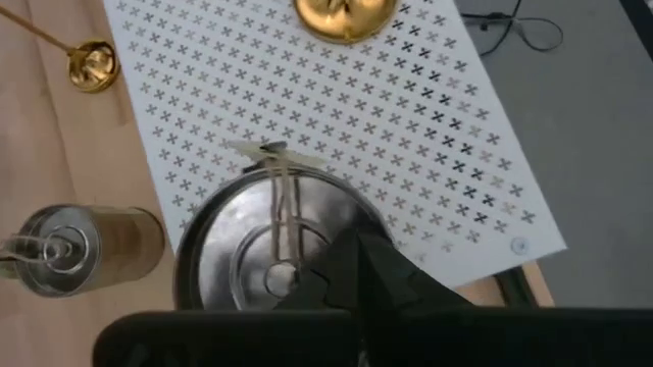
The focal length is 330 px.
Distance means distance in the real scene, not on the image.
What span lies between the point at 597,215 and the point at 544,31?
26.15 inches

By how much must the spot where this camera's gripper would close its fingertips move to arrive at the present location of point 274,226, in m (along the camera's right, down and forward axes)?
(-0.031, -0.001, 0.032)

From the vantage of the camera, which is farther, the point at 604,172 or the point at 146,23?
the point at 604,172

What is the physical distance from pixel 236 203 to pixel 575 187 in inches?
51.29

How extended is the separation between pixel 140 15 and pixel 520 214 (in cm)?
27.9

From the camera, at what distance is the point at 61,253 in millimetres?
270

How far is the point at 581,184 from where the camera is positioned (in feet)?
3.612

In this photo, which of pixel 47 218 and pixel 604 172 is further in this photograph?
pixel 604 172

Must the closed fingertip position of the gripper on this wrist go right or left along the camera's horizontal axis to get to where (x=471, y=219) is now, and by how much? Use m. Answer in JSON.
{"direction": "right", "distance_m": 0.074}

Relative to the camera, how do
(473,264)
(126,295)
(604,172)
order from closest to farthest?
1. (473,264)
2. (126,295)
3. (604,172)

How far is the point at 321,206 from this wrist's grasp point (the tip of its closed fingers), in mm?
38

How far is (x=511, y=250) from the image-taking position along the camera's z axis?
0.185 metres

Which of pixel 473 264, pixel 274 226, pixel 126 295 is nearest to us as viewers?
pixel 274 226

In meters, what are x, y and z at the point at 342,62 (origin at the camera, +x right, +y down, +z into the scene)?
(0.012, -0.078, 0.210)

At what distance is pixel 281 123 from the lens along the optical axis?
210 mm

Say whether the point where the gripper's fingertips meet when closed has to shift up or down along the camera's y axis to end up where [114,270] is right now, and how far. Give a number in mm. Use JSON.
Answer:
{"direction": "down", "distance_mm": 54}

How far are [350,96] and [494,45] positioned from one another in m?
1.226

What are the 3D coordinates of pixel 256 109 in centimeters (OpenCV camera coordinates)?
(-4.3, -4.9, 21.2)

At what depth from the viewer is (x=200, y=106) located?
21.7 centimetres

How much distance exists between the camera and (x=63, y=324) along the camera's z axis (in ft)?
1.155

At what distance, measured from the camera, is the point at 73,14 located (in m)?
0.393

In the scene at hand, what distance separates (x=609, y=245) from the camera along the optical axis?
42.22 inches

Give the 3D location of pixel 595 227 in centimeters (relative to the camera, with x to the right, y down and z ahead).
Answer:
(89.5, 13.7, 108.3)

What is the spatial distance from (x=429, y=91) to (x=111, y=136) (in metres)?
0.346

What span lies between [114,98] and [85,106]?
0.037 meters

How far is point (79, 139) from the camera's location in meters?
0.374
